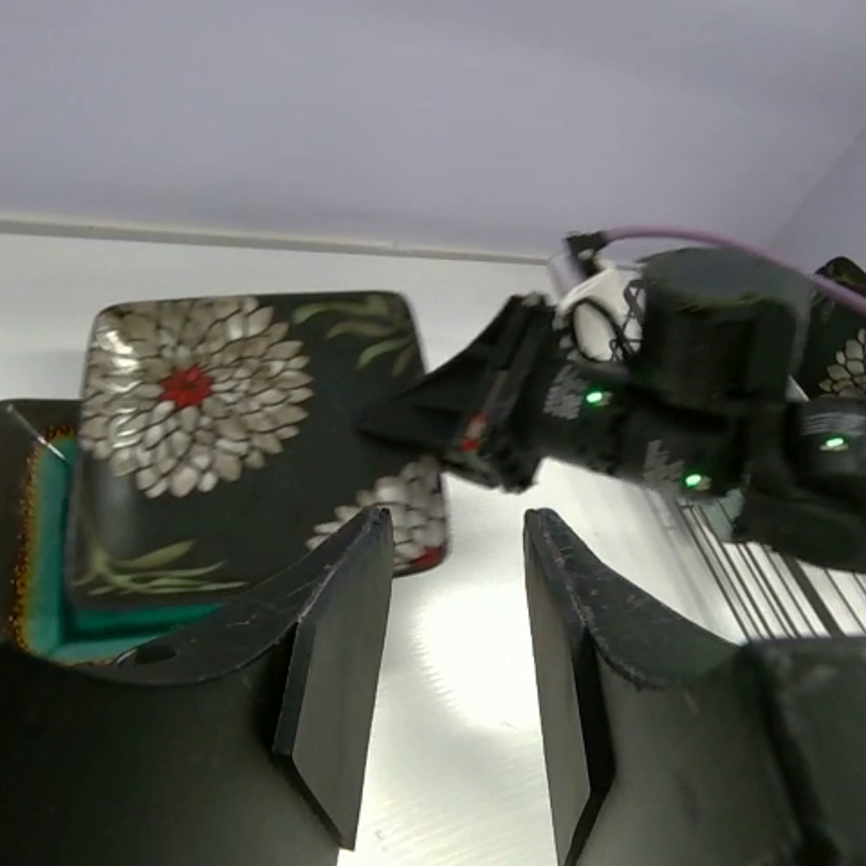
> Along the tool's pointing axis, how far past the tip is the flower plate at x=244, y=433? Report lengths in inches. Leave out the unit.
6.5
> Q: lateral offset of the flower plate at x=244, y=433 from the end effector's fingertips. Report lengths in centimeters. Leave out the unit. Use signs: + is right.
-12.4
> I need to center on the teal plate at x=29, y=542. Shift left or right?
left
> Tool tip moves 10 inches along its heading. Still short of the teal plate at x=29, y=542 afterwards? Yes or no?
No
